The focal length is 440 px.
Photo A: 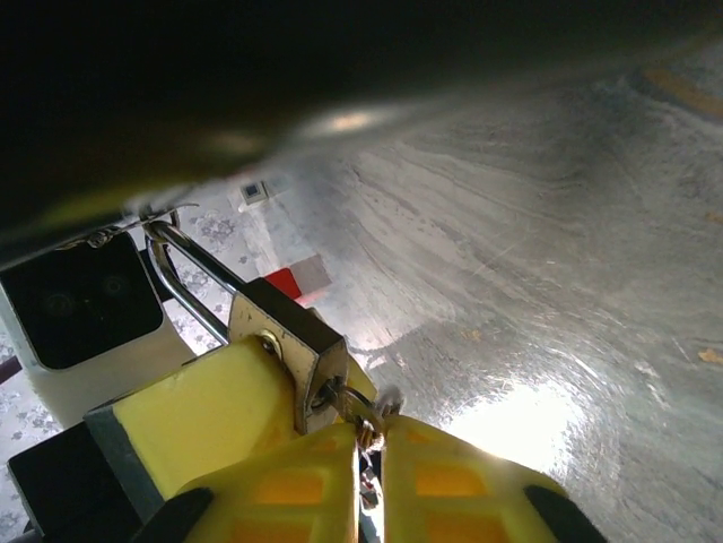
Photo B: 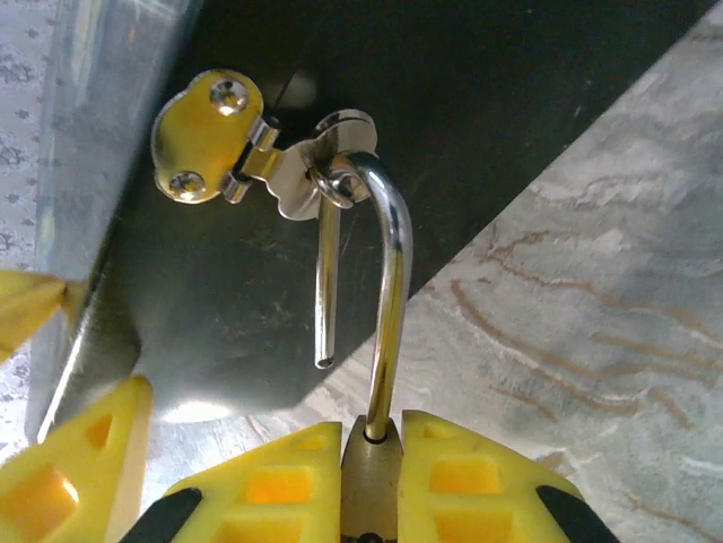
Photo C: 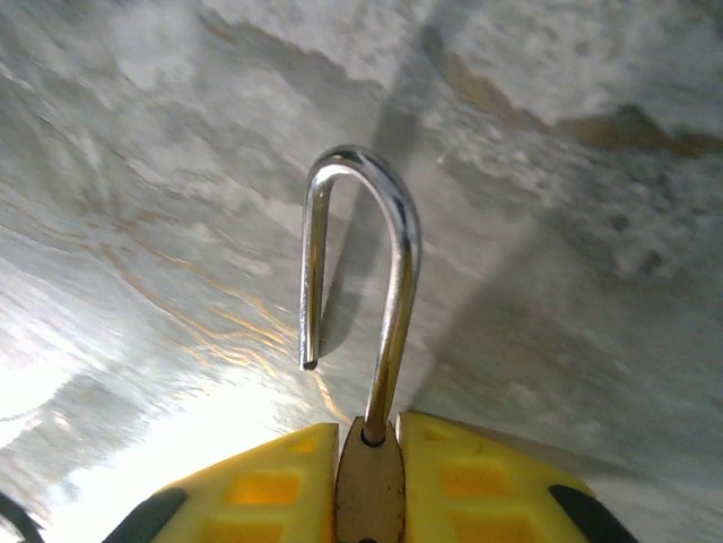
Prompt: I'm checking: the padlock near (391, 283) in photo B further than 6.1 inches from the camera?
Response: no

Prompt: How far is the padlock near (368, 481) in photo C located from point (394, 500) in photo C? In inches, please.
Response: 0.2

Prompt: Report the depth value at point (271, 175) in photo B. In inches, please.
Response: 2.9

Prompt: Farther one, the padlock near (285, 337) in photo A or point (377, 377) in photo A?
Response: point (377, 377) in photo A

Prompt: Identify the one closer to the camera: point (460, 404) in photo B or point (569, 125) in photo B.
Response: point (569, 125) in photo B

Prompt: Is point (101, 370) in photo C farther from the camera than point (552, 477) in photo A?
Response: yes

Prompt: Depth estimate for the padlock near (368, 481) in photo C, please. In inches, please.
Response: 3.1

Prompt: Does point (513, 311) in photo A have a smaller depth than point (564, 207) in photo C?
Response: no

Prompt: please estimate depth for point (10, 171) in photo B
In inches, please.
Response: 22.5

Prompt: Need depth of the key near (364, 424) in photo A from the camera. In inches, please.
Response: 3.4

